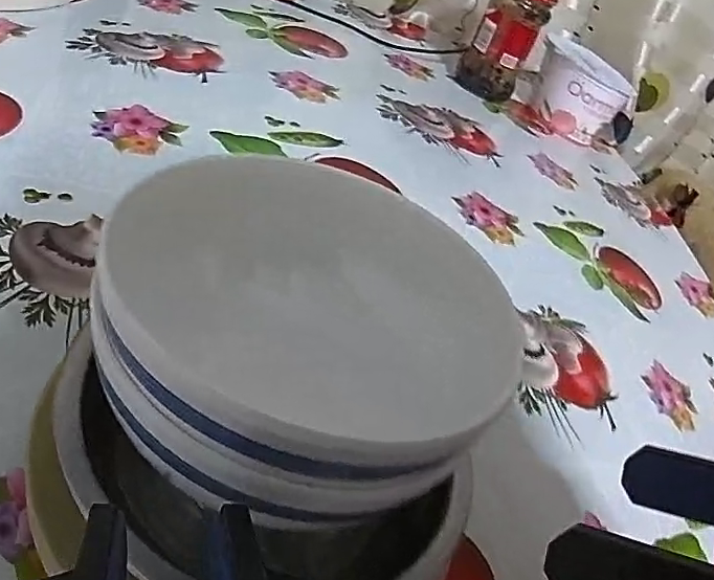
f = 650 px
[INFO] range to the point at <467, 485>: 19.3 centimetres
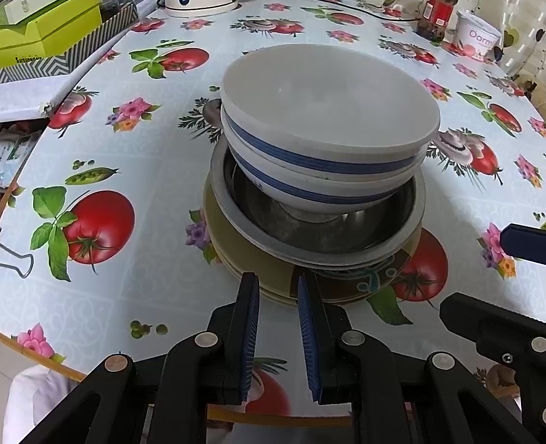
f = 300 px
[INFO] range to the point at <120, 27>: 40.2 centimetres
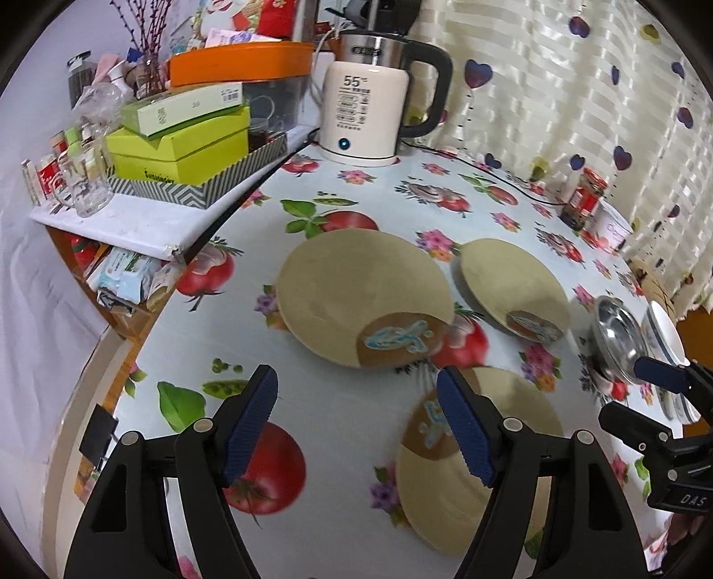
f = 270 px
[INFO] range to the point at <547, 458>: 5.6 centimetres
